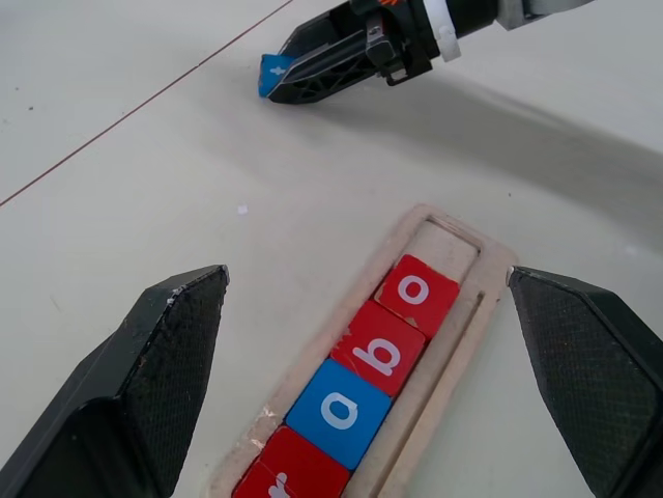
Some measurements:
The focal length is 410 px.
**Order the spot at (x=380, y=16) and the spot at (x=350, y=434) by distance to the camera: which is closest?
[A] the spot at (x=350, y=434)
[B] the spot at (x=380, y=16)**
[A]

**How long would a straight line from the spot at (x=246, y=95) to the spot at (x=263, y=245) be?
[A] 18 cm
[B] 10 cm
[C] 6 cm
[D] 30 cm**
[B]

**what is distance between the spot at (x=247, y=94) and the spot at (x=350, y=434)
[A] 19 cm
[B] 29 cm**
[A]

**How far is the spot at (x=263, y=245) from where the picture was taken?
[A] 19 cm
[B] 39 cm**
[A]

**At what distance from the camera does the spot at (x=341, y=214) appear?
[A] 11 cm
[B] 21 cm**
[B]

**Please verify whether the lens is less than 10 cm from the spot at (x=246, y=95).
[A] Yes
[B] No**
[B]

